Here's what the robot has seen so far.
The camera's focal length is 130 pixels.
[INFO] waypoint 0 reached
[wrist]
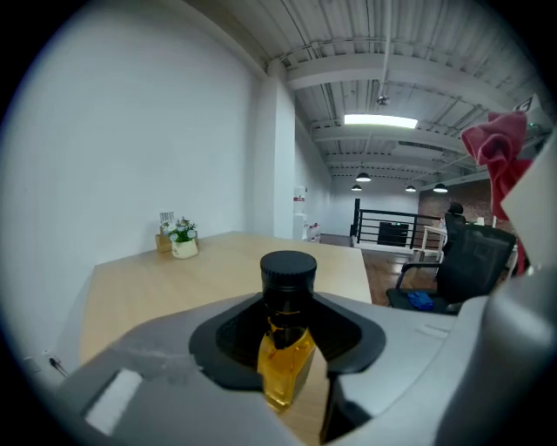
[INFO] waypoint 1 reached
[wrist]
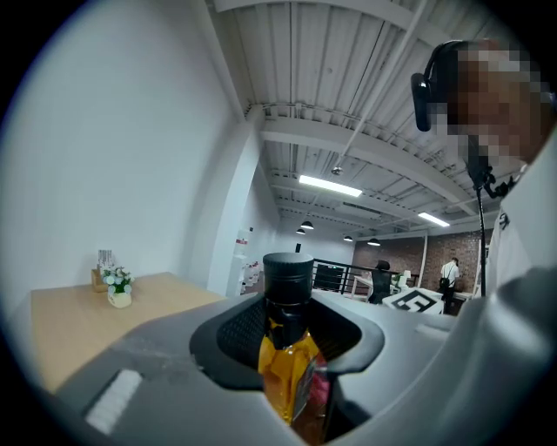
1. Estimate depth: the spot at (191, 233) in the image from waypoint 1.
I'd say 1124 mm.
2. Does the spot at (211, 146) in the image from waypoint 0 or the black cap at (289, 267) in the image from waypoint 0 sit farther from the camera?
Farther: the spot at (211, 146) in the image from waypoint 0
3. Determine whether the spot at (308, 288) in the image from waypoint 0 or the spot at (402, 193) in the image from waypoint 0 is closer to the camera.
The spot at (308, 288) in the image from waypoint 0, I think.
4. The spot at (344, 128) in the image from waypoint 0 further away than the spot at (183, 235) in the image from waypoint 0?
Yes
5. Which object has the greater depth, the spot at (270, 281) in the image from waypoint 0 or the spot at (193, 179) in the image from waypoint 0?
The spot at (193, 179) in the image from waypoint 0 is further.
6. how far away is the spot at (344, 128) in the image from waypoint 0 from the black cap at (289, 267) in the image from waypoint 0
My estimate is 3660 mm.
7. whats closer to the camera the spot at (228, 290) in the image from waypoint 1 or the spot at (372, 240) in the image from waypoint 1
Pretty sure it's the spot at (228, 290) in the image from waypoint 1.
